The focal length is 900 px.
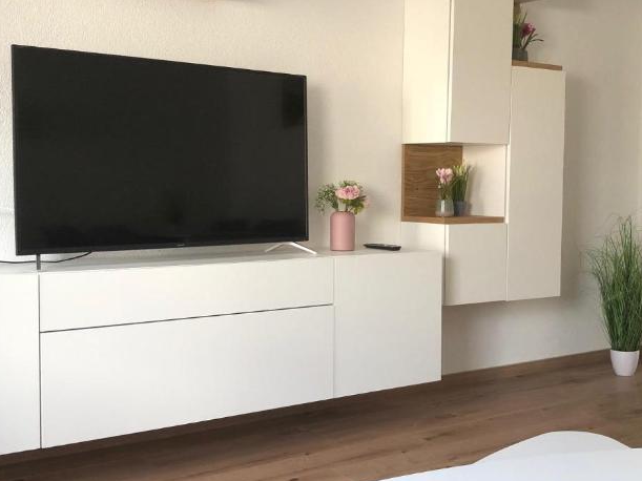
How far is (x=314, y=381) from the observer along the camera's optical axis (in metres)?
3.44

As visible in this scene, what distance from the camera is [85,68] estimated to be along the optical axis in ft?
10.2

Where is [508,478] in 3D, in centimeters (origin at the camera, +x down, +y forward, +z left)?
(49, 182, -38)

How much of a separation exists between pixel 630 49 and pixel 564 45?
54 cm

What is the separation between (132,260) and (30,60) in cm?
79

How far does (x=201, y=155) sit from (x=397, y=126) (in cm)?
113

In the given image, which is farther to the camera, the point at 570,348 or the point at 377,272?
the point at 570,348

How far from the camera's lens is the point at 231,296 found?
3.22 meters

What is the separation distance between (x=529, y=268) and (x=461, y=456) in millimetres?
1235

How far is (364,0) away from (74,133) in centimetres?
154

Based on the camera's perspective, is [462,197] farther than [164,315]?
Yes

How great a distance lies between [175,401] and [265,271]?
56 cm

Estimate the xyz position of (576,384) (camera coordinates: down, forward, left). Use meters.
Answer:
(0.72, 4.42, -1.27)

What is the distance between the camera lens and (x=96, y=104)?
123 inches

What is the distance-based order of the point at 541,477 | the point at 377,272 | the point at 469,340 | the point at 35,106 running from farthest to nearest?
1. the point at 469,340
2. the point at 377,272
3. the point at 35,106
4. the point at 541,477

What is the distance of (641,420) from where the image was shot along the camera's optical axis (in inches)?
148

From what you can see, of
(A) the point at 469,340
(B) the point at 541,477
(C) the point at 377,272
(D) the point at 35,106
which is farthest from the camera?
(A) the point at 469,340

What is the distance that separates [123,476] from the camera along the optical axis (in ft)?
10.1

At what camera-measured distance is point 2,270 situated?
9.67ft

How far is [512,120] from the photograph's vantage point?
4.09m

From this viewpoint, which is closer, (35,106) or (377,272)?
(35,106)

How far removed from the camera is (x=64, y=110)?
305cm

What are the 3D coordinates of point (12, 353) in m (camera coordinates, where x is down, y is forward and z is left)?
(0.34, 2.79, 0.93)
